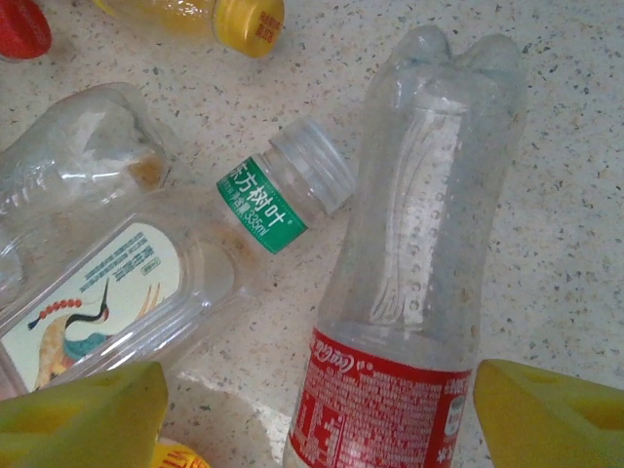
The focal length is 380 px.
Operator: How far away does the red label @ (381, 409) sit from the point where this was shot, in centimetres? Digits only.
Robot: 12
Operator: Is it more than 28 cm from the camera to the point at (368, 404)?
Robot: no
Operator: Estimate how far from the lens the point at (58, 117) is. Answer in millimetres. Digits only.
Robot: 153
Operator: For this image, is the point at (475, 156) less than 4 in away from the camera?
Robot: no
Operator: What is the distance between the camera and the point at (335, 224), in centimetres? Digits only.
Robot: 19
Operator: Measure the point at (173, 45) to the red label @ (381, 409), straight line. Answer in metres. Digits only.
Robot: 0.21
